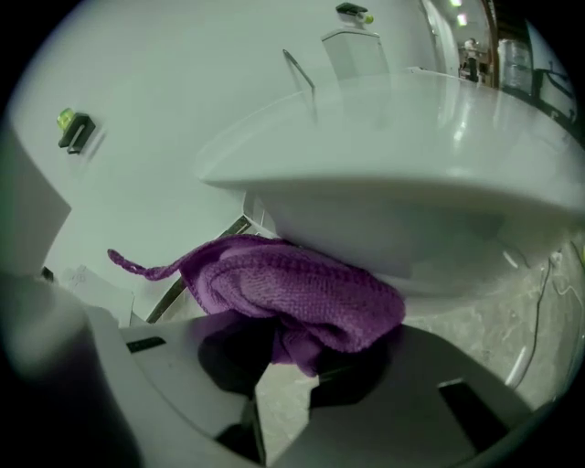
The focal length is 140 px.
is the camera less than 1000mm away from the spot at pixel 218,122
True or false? true
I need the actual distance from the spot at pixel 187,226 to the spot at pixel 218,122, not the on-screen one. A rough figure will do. 583mm
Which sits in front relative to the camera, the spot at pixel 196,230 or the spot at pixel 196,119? the spot at pixel 196,119
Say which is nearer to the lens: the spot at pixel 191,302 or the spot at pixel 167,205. the spot at pixel 167,205
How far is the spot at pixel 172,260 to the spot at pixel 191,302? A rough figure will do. 304mm
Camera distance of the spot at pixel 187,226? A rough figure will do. 687mm
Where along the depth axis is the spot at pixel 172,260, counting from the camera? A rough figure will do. 714mm
